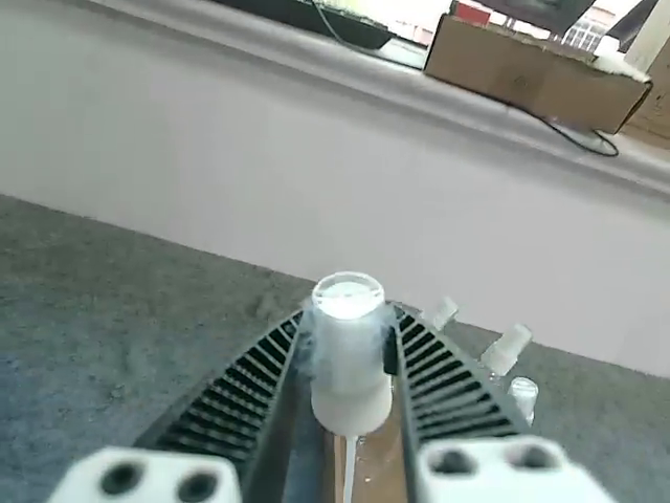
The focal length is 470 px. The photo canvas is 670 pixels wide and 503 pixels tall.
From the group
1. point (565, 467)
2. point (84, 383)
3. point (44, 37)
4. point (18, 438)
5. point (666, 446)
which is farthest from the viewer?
point (666, 446)

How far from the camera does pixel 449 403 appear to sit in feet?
0.30

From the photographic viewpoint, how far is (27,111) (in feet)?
1.57

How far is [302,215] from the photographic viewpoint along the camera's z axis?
1.735 feet

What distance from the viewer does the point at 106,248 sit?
0.50 meters

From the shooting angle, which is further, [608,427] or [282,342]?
[608,427]

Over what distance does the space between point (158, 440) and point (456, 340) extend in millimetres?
509

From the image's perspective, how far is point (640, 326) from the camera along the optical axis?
59.2cm

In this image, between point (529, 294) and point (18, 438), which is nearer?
point (18, 438)

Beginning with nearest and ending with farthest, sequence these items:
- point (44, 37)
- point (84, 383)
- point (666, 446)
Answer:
point (84, 383)
point (44, 37)
point (666, 446)

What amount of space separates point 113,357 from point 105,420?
6.1 cm

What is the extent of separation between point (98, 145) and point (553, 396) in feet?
1.83

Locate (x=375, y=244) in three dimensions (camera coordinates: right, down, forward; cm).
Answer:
(4.7, -0.8, 54.6)

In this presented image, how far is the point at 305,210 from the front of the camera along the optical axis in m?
0.53

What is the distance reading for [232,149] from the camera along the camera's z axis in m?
0.49

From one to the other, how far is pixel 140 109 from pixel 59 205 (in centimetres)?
15.4

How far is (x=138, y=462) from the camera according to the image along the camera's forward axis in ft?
0.25

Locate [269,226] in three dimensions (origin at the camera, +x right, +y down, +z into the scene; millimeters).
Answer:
(-74, -28, 536)

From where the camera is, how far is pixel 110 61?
455 mm

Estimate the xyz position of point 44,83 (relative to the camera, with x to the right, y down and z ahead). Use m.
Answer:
(-0.284, -0.164, 0.465)

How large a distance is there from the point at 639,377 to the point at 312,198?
474 mm

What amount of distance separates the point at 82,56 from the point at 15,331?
0.26 m
